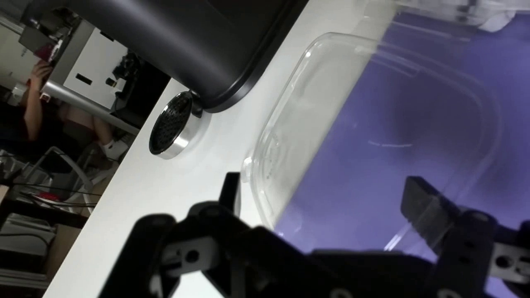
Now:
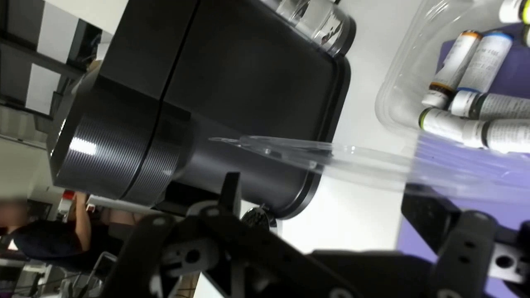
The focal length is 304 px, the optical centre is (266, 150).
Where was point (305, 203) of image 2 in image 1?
[239, 96]
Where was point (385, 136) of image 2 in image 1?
[352, 19]
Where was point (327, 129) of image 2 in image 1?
[289, 10]
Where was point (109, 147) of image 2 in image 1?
out of view
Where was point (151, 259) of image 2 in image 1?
on the gripper
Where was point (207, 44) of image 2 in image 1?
out of view
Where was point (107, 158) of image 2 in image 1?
out of view
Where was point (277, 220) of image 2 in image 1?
[204, 111]
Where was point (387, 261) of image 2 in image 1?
on the gripper
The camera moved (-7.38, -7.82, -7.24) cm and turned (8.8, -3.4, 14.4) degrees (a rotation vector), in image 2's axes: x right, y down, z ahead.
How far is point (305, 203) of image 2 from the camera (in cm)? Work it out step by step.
In image 1: (239, 96)
Lens distortion: small
Without the rotation = (239, 96) rotated by (-8.8, 3.4, -14.4) degrees = (251, 149)
Parallax in x = 251 - 305 = -54 px
Pixels from centre = 251 - 266 = -15 px
Depth = (focal length * move right - pixels from centre * move ahead) / parallax = (304 * (-7.38) - (-15) * (-7.24)) / (-54) = (-2243.52 - 108.6) / (-54) = -2352.12 / (-54) = 43.6 cm
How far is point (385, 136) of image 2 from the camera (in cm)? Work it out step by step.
In image 1: (352, 19)
Lens distortion: small
Without the rotation = (352, 19) rotated by (-8.8, 3.4, -14.4) degrees = (338, 51)
Parallax in y = 51 - 136 = -85 px
Pixels from centre = 51 - 150 = -99 px
Depth = (focal length * move down - pixels from centre * move ahead) / parallax = (304 * (-7.82) - (-99) * (-7.24)) / (-85) = (-2377.28 - 716.76) / (-85) = -3094.04 / (-85) = 36.4 cm
